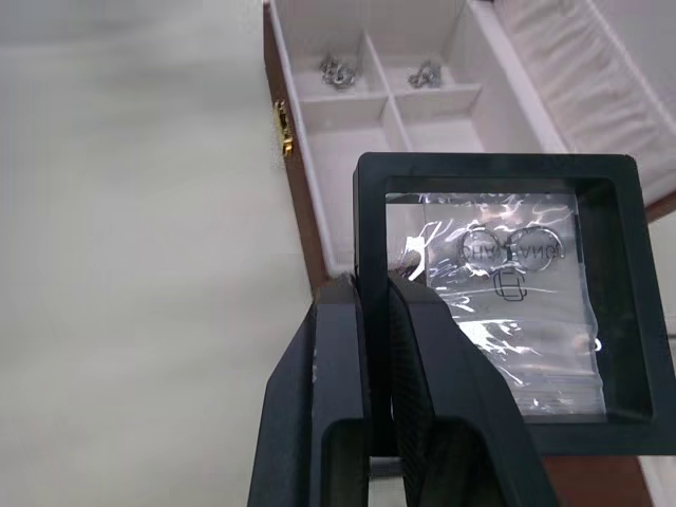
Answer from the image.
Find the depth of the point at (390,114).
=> Roughly 31.2 cm.
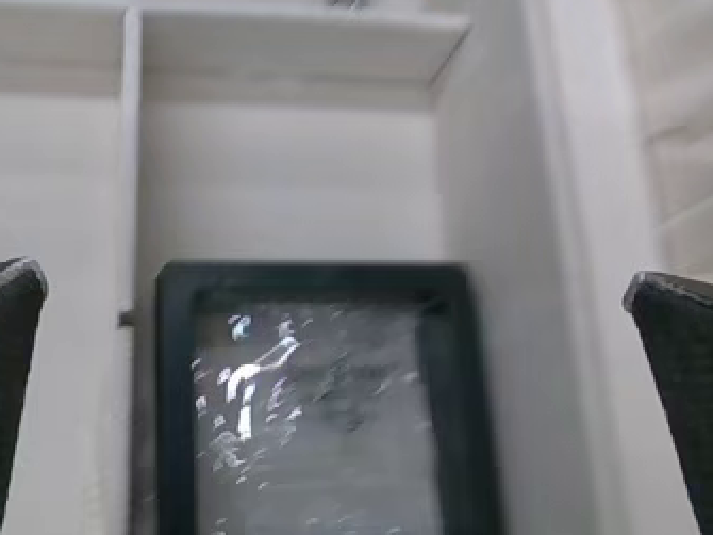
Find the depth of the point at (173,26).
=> Roughly 19.2 cm.
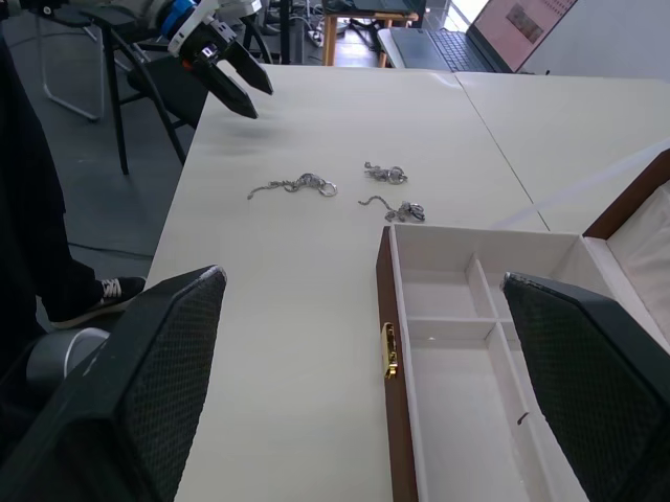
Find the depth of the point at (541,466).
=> Roughly 25.1 cm.
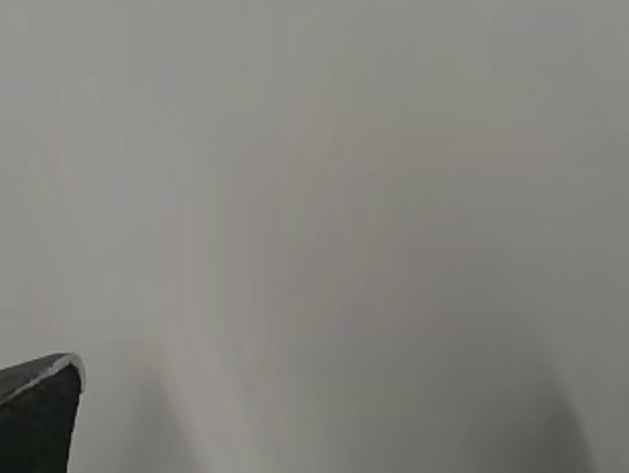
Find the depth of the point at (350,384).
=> Roughly 12.7 cm.
